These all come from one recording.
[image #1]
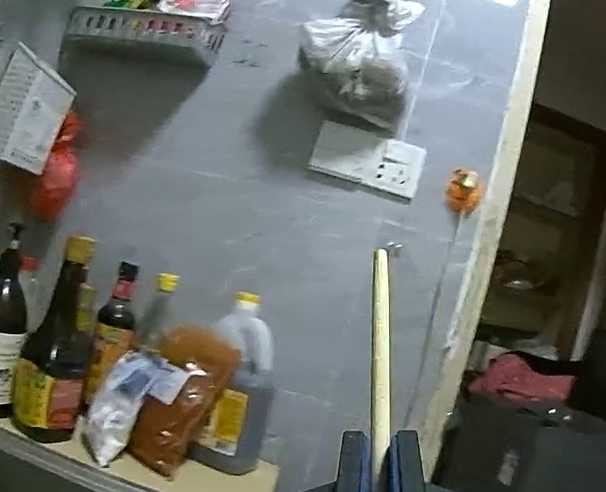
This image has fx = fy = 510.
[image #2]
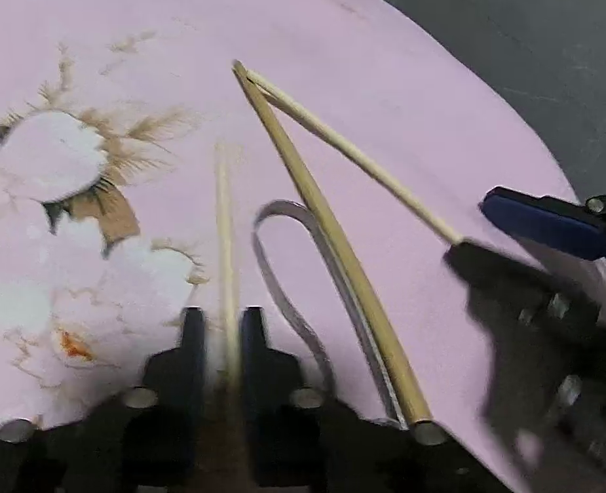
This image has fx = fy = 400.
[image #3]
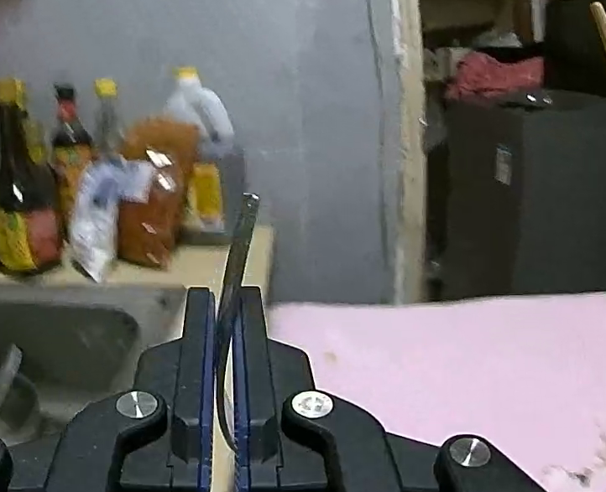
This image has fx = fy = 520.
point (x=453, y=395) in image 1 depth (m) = 0.762
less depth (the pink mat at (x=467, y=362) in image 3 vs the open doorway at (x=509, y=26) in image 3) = pink mat
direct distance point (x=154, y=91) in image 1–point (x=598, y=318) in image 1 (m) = 1.834
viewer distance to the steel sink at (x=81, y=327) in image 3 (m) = 0.569
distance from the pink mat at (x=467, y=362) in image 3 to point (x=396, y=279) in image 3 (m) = 0.432
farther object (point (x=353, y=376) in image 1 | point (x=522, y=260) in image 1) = point (x=522, y=260) in image 1
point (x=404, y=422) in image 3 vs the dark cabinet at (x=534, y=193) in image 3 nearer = point (x=404, y=422) in image 3
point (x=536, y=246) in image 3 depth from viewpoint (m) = 1.218
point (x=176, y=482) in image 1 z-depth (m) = 0.585
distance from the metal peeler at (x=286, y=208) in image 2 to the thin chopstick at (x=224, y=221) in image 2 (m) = 0.023
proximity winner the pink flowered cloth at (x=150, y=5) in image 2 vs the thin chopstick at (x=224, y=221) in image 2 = thin chopstick
